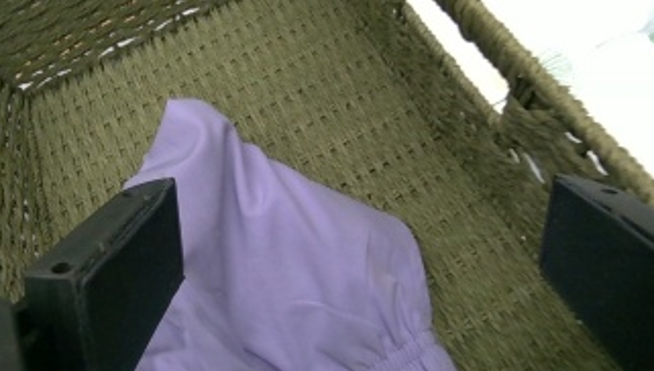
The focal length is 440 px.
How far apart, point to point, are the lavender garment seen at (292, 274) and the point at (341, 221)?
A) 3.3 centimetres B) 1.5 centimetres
A
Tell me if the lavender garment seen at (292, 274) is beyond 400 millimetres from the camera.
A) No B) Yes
A
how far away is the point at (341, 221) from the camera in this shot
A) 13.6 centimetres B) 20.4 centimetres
B
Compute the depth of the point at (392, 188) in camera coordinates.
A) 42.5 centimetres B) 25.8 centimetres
B
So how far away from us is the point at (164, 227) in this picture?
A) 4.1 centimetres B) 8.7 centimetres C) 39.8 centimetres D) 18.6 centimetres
B
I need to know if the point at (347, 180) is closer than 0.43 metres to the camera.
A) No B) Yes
B
